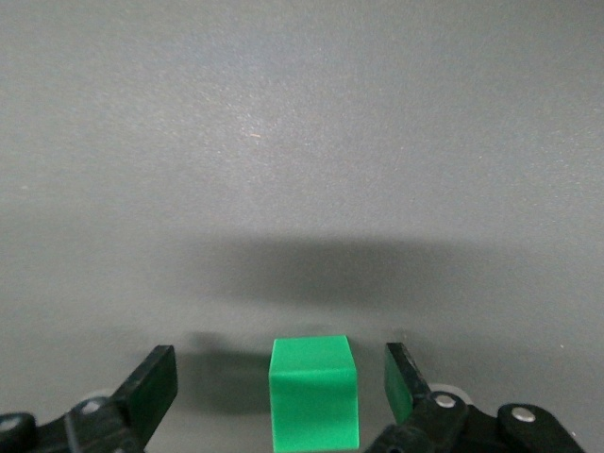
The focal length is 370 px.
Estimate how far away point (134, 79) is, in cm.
16.5
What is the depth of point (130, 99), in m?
0.166
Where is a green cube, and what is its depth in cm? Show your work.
Position in the image: (313, 394)
Edge pixels: (270, 396), (357, 391)
Apparent span = √((357 − 270)² + (396 − 391)²) = 87 px
Actual span ≈ 3.5 cm
Depth = focal length × actual span ÷ apparent span = 370 × 3.5 ÷ 87 = 14.9 cm
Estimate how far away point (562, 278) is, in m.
0.175
